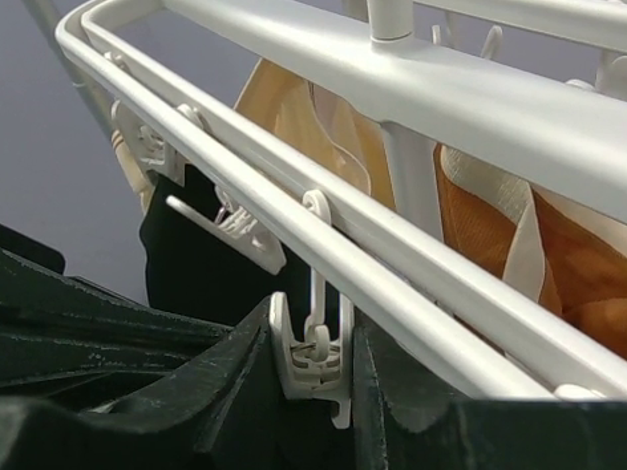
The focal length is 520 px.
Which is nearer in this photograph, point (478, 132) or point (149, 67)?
point (478, 132)

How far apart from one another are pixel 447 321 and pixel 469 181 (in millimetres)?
166

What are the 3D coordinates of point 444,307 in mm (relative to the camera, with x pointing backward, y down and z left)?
(-102, 14, -26)

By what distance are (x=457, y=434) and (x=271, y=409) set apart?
9.5cm

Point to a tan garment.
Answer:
(278, 105)

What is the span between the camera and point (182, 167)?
0.233 metres

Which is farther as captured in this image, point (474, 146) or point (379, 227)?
point (474, 146)

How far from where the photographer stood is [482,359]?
0.277 ft

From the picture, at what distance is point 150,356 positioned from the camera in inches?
5.60

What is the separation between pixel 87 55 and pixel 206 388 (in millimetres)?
178

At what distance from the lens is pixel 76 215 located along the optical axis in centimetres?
72.8

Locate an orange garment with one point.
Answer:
(603, 296)

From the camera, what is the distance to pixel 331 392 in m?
0.141

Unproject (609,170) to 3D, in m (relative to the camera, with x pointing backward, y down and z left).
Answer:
(-0.108, -0.014, -0.063)

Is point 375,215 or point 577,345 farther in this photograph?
point 375,215

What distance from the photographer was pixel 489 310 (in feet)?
0.299

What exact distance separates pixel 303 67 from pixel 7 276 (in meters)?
0.110

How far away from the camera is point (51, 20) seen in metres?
0.398

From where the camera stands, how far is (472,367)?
8.4cm
